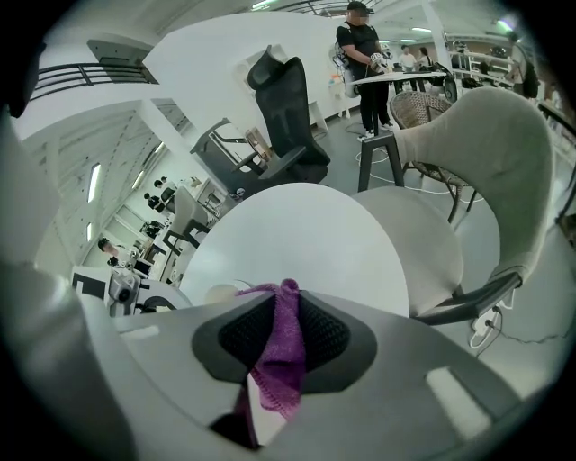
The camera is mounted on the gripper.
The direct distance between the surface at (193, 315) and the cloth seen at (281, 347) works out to 7.5 centimeters.
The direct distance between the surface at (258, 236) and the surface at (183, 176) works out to 420.3 centimeters.
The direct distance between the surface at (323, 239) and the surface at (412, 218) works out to 33.6 centimeters.
